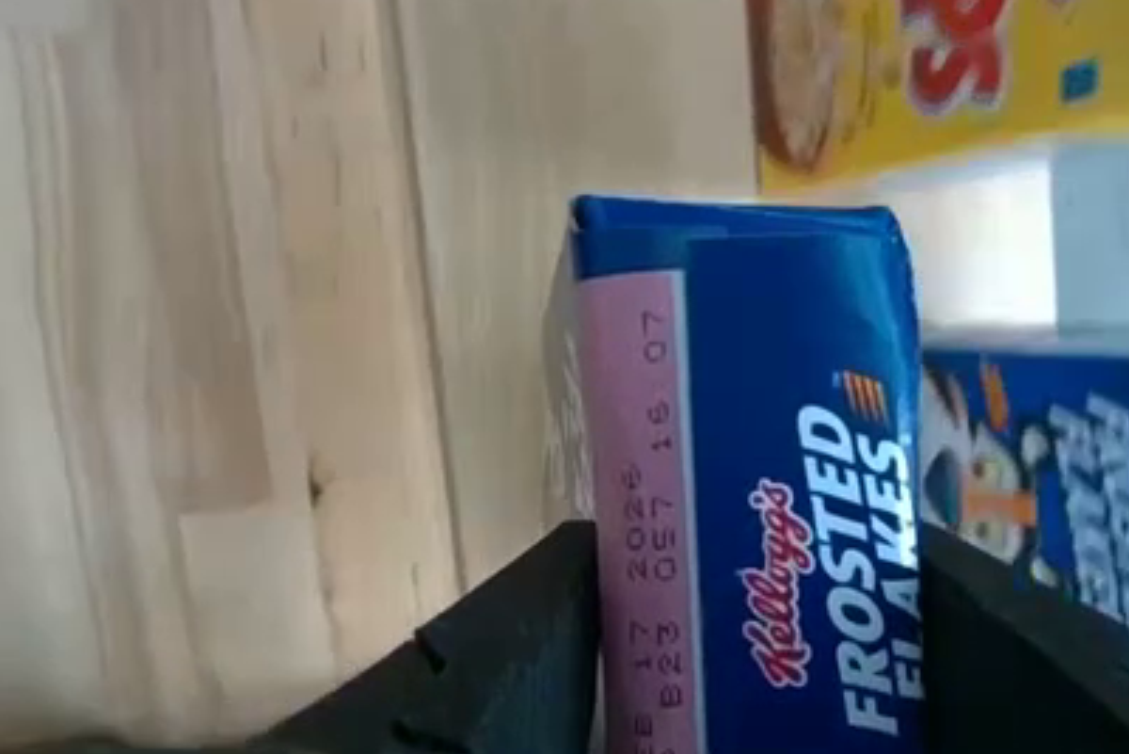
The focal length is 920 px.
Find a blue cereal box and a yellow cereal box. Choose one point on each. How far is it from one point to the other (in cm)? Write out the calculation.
Blue cereal box: pixel (749, 371), depth ≈ 8.4 cm
Yellow cereal box: pixel (980, 18), depth ≈ 16.8 cm
Difference across the image ≈ 8.4 cm
Depth difference = 16.8 - 8.4 = 8.4 cm
Distance = √(difference across the image² + depth difference²) = √(8.4² + 8.4²) = 11.9 cm
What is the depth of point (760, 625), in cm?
8.4
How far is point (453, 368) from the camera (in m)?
0.218
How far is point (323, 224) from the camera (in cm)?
34.0
